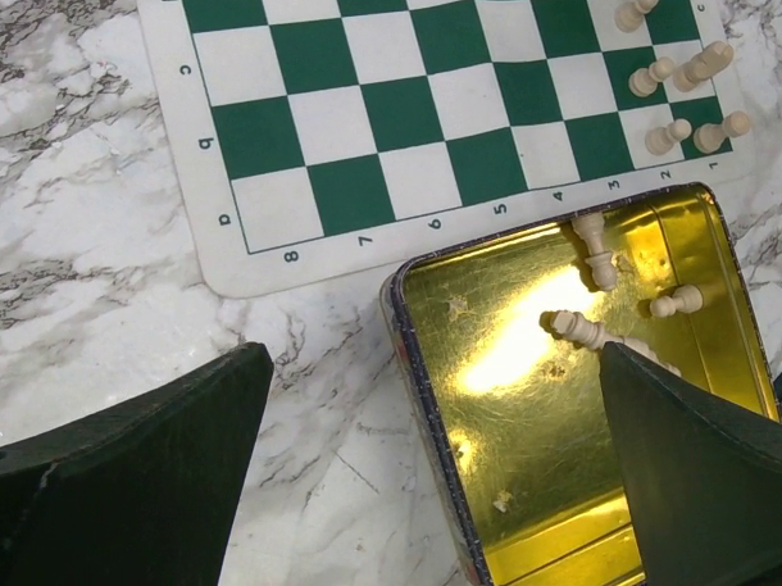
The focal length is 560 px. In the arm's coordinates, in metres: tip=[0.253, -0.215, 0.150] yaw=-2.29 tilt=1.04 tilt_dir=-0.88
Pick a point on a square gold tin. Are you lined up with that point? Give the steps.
Square gold tin: at (501, 381)
Where the gripper would land if it went straight down: (374, 360)
Error right in the image ≈ 0.067 m
Error up in the image ≈ -0.011 m
Image right, in the arm's axes = (cos(yaw), sin(yaw)) = (cos(-2.29), sin(-2.29)) = (-0.659, -0.752)
Image up, in the arm's axes = (-sin(yaw), cos(yaw)) = (0.752, -0.659)
Move = error right * image right + error up * image up = 0.067 * (-0.659, -0.752) + (-0.011) * (0.752, -0.659) = (-0.052, -0.043) m
Goal = tip + move = (0.253, -0.215) + (-0.052, -0.043) = (0.201, -0.258) m
Length of the move = sqrt((-0.052)^2 + (-0.043)^2) = 0.067 m
Lined up (within 0.02 m)? 0.067 >= 0.02, so no
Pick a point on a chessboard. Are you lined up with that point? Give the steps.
Chessboard: at (404, 110)
Where the gripper would land if it went straight down: (374, 360)
Error right in the image ≈ 0.012 m
Error up in the image ≈ 0.130 m
Image right, in the arm's axes = (cos(yaw), sin(yaw)) = (cos(-2.29), sin(-2.29)) = (-0.659, -0.752)
Image up, in the arm's axes = (-sin(yaw), cos(yaw)) = (0.752, -0.659)
Move = error right * image right + error up * image up = 0.012 * (-0.659, -0.752) + 0.130 * (0.752, -0.659) = (0.090, -0.095) m
Goal = tip + move = (0.253, -0.215) + (0.090, -0.095) = (0.343, -0.310) m
Length of the move = sqrt(0.090^2 + (-0.095)^2) = 0.131 m
Lined up (within 0.02 m)? 0.131 >= 0.02, so no
